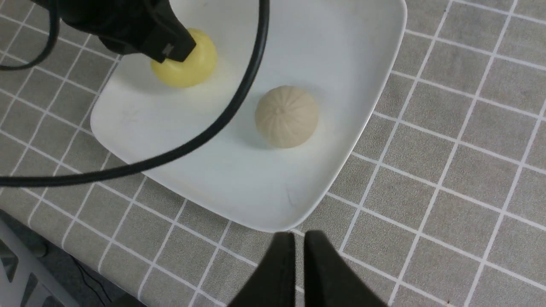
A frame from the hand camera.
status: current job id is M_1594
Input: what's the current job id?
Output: the current job id is M_1594.
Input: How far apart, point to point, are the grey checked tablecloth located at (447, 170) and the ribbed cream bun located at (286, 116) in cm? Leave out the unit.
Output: 13.3
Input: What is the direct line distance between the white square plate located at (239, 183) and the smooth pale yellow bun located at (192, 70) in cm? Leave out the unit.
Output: 10.7
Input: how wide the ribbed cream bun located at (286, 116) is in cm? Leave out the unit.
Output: 5.4
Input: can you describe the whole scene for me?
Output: a white plate with rounded corners sits on a grey surface with a white grid pattern, holding a ribbed cream bun-like item and a smooth yellow one. a black gripper part is up against the yellow item, and a black cable loops across the plate. more dark gripper parts show at the bottom edge.
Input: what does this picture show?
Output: it shows a white plate with two rounded, bun-like items on a grey checked surface, with black robot parts and a cable in view.
